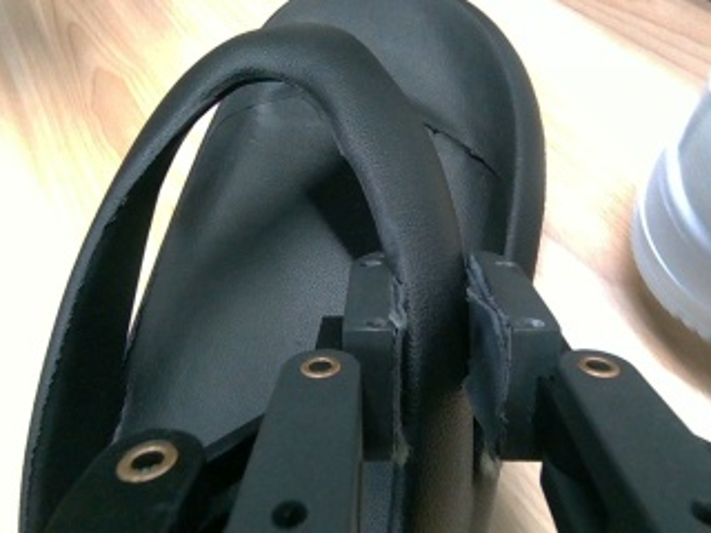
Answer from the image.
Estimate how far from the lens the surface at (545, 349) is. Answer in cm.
About 7.1 centimeters
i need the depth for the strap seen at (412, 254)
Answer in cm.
About 8.9 centimeters
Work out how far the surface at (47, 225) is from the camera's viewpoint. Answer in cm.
About 24.8 centimeters
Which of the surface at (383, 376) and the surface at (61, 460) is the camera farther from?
The surface at (61, 460)
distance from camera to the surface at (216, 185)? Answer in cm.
About 18.5 centimeters
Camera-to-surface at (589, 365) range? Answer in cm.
About 6.9 centimeters
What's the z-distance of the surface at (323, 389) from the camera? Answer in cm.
About 6.6 centimeters
